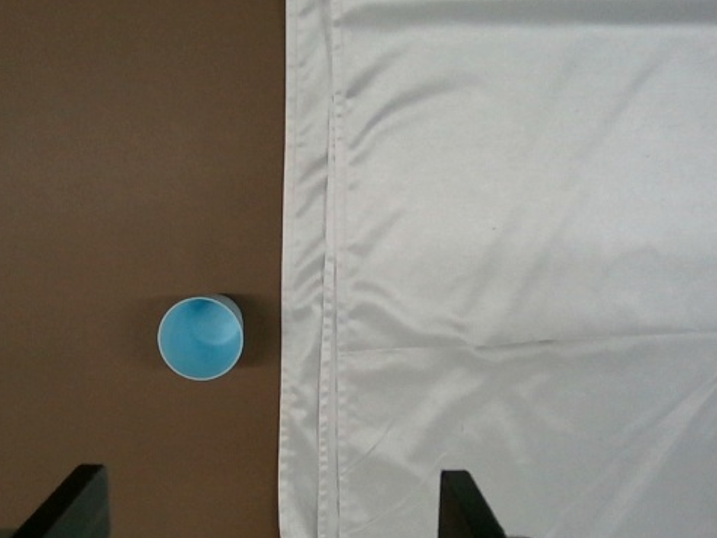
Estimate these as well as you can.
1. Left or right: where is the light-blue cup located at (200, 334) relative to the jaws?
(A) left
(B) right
A
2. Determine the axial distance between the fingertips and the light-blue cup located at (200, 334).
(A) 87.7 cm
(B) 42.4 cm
B
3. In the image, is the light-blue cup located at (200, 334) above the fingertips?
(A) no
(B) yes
B
